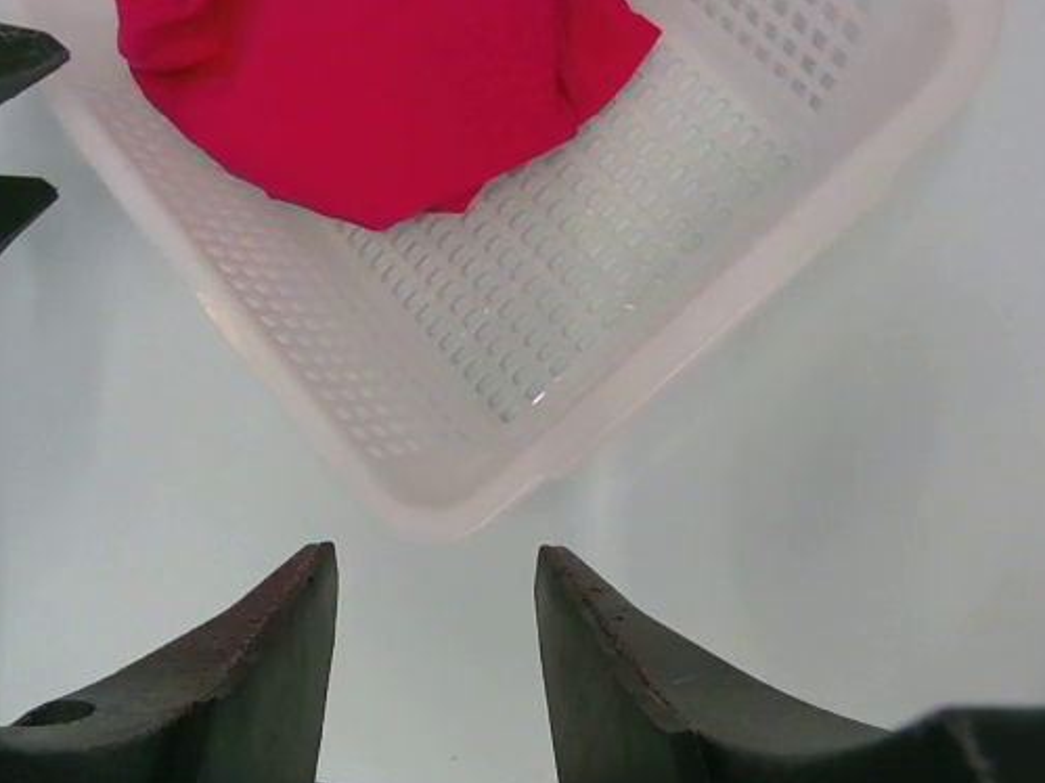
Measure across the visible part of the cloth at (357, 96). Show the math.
True size ~ 22.1 cm
Opposite edges: (145, 96), (614, 96)
Size in the image = 614 - 145 = 469 px
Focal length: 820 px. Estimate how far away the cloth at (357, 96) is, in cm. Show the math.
Depth = focal length * true size / size in the image = 820 * 22.1 / 469 = 38.6 cm
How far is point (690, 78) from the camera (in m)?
0.37
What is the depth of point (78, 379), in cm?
48.3
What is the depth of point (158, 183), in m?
0.36
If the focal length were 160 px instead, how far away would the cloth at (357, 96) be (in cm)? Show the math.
Depth = focal length * true size / size in the image = 160 * 22.1 / 469 = 7.5 cm
